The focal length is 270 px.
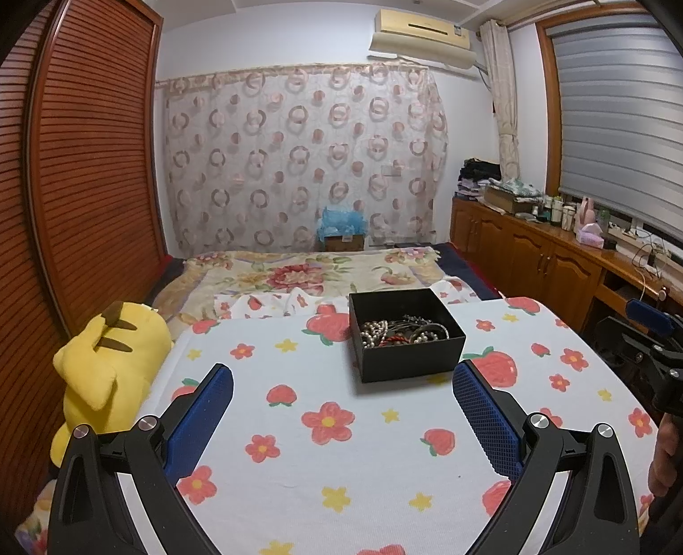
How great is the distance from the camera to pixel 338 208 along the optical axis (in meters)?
2.17

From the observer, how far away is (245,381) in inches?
12.36

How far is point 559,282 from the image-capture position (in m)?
1.14

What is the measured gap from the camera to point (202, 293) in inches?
39.91

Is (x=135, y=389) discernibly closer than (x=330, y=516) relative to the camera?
No

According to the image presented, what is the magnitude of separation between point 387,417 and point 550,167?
211.8 cm

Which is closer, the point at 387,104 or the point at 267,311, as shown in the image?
the point at 267,311

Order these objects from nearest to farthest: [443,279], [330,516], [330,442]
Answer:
[330,516], [330,442], [443,279]

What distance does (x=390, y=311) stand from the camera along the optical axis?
413 mm

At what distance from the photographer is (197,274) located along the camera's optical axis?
1163 millimetres

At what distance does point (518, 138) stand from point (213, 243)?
270.2 centimetres

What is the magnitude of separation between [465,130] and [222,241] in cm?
229.8

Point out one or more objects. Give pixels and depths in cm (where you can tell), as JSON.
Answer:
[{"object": "strawberry-print cloth", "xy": [335, 457], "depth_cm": 22.2}, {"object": "yellow plush toy", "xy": [108, 363]}, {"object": "black open box", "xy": [406, 359], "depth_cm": 30.1}, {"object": "floral bedspread", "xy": [300, 270], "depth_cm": 132.6}]

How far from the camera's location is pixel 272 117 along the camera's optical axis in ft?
5.87

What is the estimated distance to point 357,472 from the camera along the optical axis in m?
0.21

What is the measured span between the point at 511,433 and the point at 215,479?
0.26 m

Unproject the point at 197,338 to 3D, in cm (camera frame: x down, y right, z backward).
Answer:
(9.6, -23.3, -39.1)

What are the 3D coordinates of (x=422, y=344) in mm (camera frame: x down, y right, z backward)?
(75, 92, -294)
